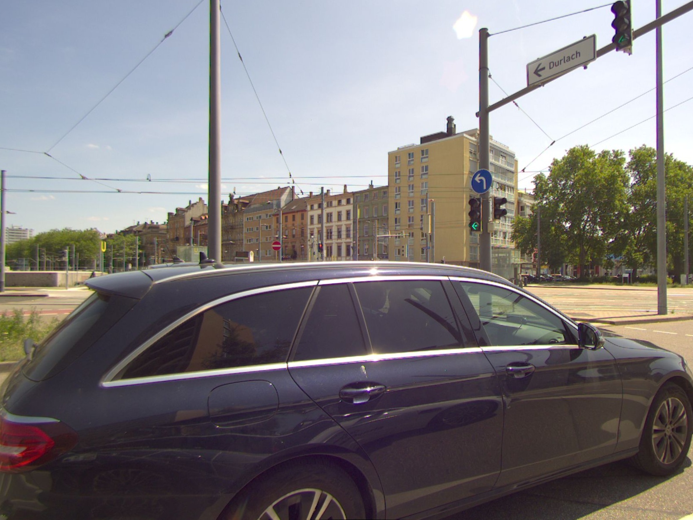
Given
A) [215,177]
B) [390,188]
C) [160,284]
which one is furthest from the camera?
[390,188]

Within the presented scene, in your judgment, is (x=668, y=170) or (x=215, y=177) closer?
(x=215, y=177)

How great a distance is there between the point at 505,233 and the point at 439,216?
14.5 m

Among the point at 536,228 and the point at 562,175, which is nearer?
the point at 536,228

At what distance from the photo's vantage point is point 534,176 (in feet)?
225

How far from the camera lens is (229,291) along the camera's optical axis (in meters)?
1.83

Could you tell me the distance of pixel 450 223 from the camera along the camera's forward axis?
68.5 metres

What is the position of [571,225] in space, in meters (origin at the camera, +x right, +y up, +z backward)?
(32.13, 4.66, -59.81)

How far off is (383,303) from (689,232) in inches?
2975

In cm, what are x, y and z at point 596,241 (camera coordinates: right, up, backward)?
(3846, 275, -6420)

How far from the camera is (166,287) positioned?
72.3 inches

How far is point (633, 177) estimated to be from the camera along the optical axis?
61.5m

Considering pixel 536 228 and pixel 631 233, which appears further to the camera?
pixel 631 233

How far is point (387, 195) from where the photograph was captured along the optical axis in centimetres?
7816

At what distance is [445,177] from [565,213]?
1879cm

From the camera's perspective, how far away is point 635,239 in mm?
60919

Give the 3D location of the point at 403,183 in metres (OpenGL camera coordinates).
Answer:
(10.15, 13.03, -75.54)

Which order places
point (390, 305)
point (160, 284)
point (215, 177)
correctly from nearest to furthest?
point (160, 284), point (390, 305), point (215, 177)

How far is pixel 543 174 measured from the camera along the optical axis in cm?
6771

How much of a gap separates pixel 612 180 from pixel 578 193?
4.44m

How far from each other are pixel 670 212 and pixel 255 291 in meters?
72.5

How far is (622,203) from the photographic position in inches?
2260

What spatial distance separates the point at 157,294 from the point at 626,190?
79259 mm
